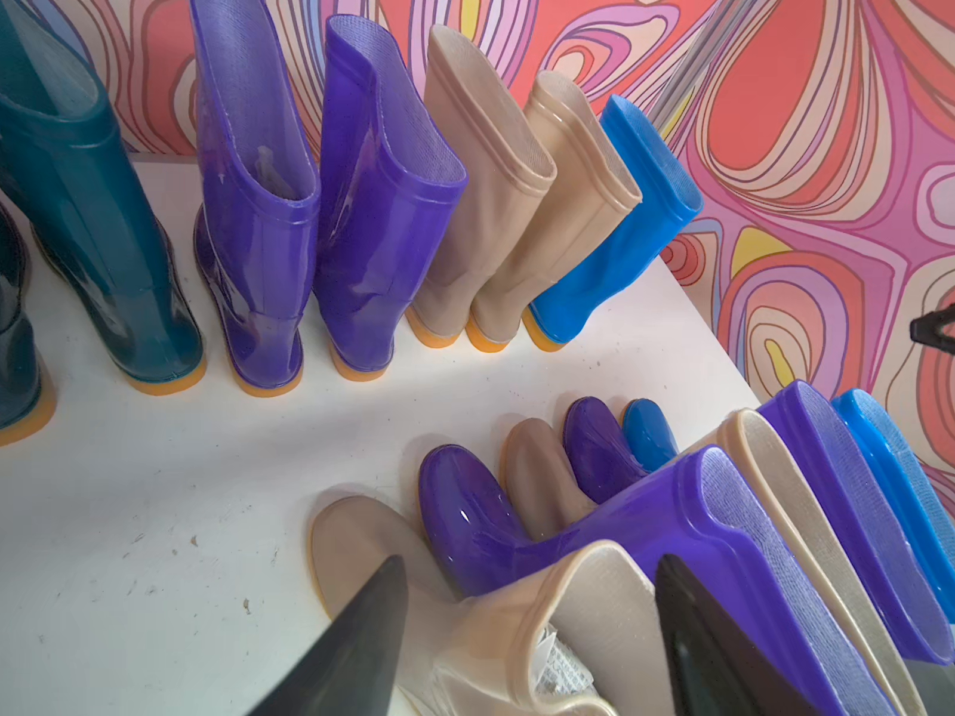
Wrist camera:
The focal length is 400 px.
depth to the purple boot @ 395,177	23.2 centimetres.
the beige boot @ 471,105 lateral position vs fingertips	4.4 centimetres to the left.
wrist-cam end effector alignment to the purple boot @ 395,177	7.8 centimetres to the left, 6.8 centimetres up.
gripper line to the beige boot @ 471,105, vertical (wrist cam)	10.7 centimetres up.
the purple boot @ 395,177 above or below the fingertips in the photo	Above.
